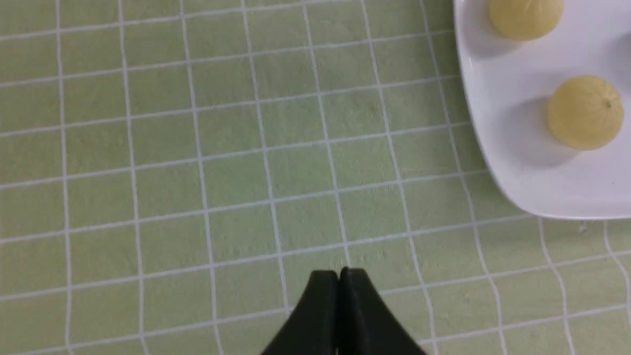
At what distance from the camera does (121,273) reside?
0.34 metres

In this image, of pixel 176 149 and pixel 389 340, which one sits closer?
pixel 389 340

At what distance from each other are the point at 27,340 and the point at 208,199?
0.15 meters

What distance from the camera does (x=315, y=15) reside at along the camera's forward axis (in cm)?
39.3

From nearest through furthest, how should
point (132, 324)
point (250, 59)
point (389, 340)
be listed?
1. point (389, 340)
2. point (132, 324)
3. point (250, 59)

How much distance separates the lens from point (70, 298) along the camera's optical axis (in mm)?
330

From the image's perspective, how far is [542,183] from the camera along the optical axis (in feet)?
1.19

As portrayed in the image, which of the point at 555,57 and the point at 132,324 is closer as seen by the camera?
the point at 132,324

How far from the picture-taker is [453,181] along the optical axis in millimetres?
363

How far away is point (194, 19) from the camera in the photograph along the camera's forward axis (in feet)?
1.27

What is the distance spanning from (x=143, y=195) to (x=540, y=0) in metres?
0.33

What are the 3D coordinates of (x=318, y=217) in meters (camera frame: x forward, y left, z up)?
(0.352, -0.003, -0.029)

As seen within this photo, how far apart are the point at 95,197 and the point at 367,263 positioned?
0.20 meters

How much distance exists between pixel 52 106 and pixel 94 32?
0.219 feet

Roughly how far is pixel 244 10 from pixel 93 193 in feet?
0.61

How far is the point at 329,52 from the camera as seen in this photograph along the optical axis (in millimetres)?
386

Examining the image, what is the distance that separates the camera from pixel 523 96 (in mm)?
379

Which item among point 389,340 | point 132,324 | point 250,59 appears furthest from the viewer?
point 250,59

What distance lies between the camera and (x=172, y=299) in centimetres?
33.3

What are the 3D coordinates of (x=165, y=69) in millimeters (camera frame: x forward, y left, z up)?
(376, 117, 84)

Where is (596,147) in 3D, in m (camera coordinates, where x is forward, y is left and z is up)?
(0.348, -0.204, 0.022)

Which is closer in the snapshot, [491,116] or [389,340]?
[389,340]

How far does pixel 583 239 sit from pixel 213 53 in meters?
0.32
